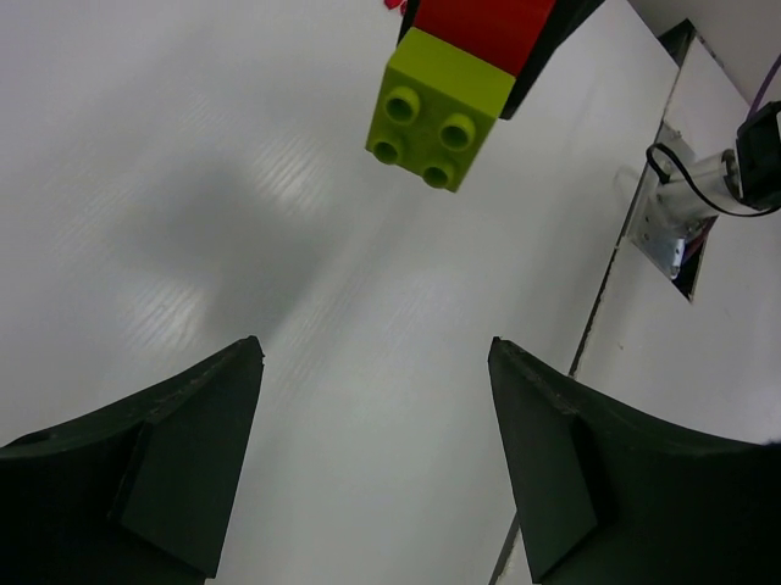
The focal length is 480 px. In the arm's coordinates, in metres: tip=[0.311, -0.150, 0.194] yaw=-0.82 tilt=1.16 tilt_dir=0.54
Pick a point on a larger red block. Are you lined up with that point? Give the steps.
Larger red block: at (497, 31)
Spot straight below the gripper: (259, 385)
Offset right in the picture ≈ 0.012 m
Offset up in the picture ≈ 0.079 m
Picture right, in the arm's axes = (cos(yaw), sin(yaw)) = (cos(-0.82), sin(-0.82)) = (0.682, -0.731)
Picture up, in the arm's axes = (-sin(yaw), cos(yaw)) = (0.731, 0.682)
Move = offset right · picture right + offset up · picture up = 0.012 · (0.682, -0.731) + 0.079 · (0.731, 0.682) = (0.066, 0.045) m
Target = tip + move = (0.311, -0.150) + (0.066, 0.045) = (0.377, -0.105) m
Distance to move = √(0.066² + 0.045²) = 0.080 m
Lined up (within 0.02 m)? 0.080 ≥ 0.02, so no
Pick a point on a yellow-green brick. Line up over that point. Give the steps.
Yellow-green brick: at (443, 96)
Spot straight below the gripper: (259, 385)
Offset right in the picture ≈ -0.001 m
Offset up in the picture ≈ 0.059 m
Picture right, in the arm's axes = (cos(yaw), sin(yaw)) = (cos(-0.82), sin(-0.82)) = (0.682, -0.731)
Picture up, in the arm's axes = (-sin(yaw), cos(yaw)) = (0.731, 0.682)
Move = offset right · picture right + offset up · picture up = -0.001 · (0.682, -0.731) + 0.059 · (0.731, 0.682) = (0.042, 0.041) m
Target = tip + move = (0.311, -0.150) + (0.042, 0.041) = (0.353, -0.109) m
Distance to move = √(0.042² + 0.041²) = 0.059 m
Lined up before the move (within 0.02 m)? 0.059 ≥ 0.02, so no
